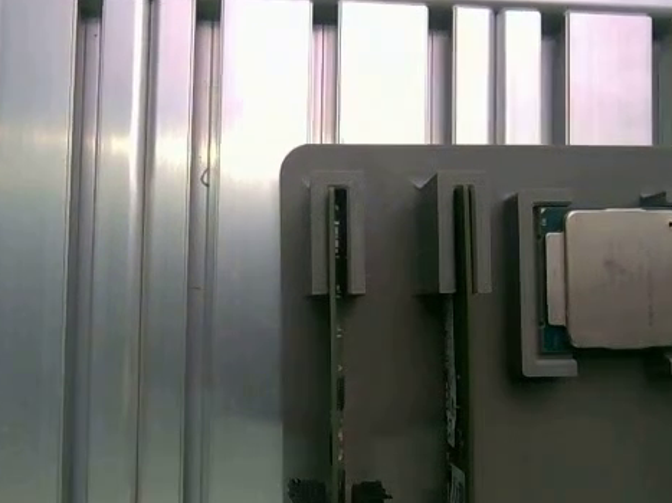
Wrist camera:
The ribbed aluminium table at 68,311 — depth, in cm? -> 18.1 centimetres
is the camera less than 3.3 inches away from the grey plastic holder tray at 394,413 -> no
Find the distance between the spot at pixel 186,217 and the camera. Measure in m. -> 0.188 metres
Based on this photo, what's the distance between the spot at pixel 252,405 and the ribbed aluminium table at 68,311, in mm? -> 68 millimetres
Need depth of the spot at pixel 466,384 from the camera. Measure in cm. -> 15.9 centimetres
